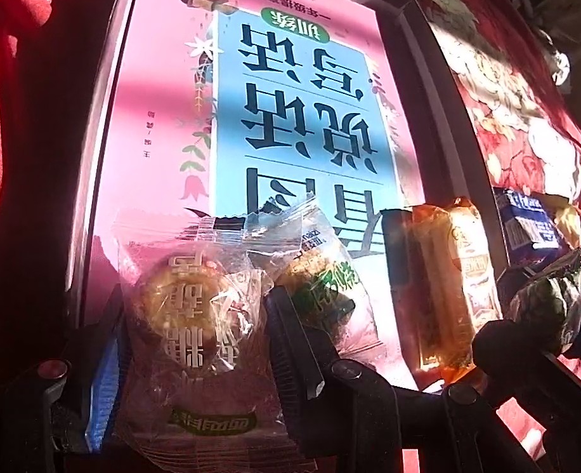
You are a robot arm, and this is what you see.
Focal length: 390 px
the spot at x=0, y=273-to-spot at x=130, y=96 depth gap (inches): 1.9
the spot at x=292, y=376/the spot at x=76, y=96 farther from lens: spot at x=76, y=96
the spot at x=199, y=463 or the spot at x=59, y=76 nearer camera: spot at x=199, y=463
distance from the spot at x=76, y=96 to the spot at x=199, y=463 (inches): 6.0
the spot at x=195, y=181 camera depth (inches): 6.4
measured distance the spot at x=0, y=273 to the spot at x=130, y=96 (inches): 3.8
